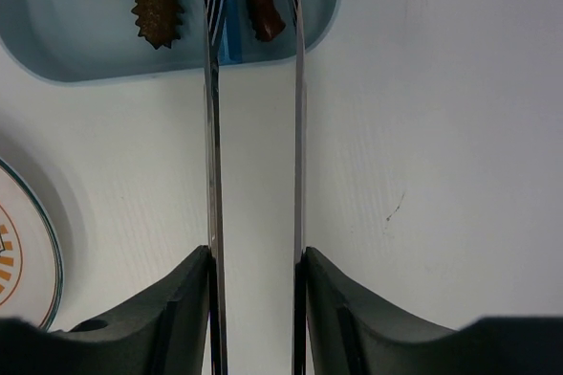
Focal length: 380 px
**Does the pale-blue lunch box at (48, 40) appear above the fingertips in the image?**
yes

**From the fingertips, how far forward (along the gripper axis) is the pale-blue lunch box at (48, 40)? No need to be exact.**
6 inches

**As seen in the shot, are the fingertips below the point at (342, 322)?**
no

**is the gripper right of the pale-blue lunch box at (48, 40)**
yes

